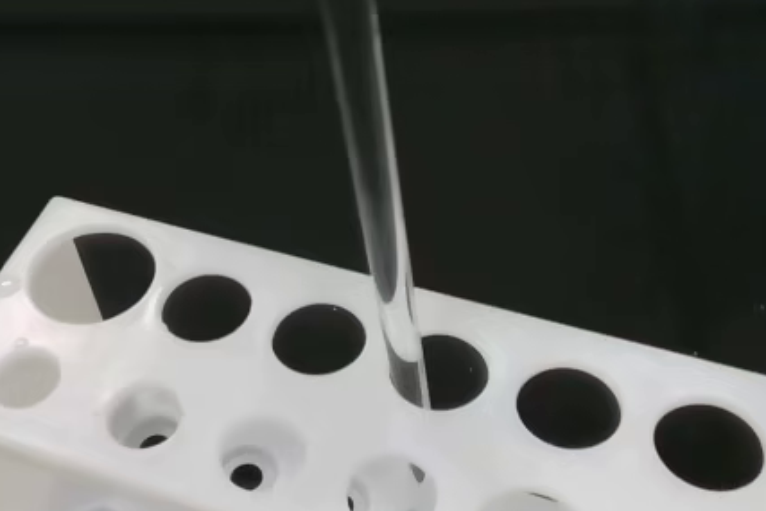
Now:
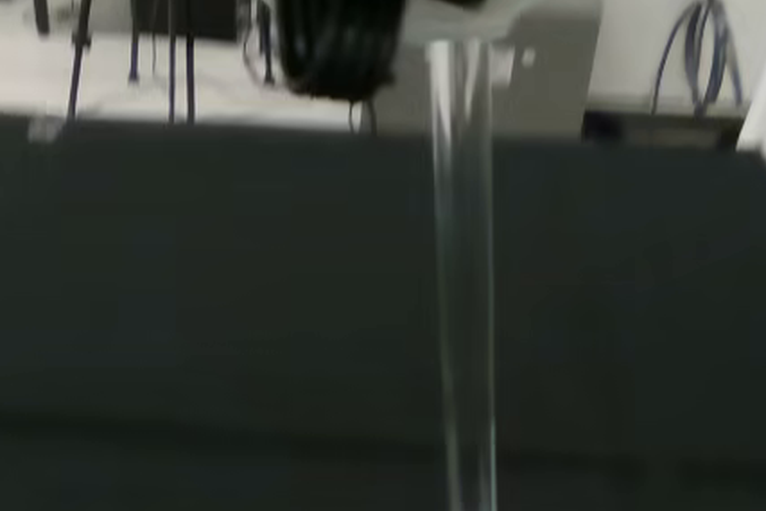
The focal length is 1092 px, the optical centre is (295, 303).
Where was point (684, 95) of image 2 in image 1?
out of view
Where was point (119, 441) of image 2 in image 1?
[95, 36]
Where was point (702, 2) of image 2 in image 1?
out of view
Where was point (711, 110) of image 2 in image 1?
out of view
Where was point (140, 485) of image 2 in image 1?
[122, 78]
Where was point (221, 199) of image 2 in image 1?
out of view
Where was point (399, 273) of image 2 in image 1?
out of view
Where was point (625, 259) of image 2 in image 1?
out of view
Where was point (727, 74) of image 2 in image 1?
out of view
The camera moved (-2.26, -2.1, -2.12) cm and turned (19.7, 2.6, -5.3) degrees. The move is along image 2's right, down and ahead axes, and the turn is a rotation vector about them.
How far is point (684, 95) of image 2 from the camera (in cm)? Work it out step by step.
Same point in image 1: out of view, so can't triangulate
Depth ≈ 238.4 cm
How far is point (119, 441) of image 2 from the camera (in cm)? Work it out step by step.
Same point in image 1: (95, 36)
Lens distortion: small
With the camera's turn undone = (95, 36) rotated by (-19.7, -2.6, 5.3) degrees = (57, 397)
Disparity in x = 57 - 119 = -62 px
Pixels from centre = 57 - 295 = -238 px
Depth = (focal length × move right - pixels from centre × move ahead) / disparity = (1092 × (-2.26) - (-238) × (-2.12)) / (-62) = (-2467.92 - 504.56) / (-62) = -2972.48 / (-62) = 47.9 cm
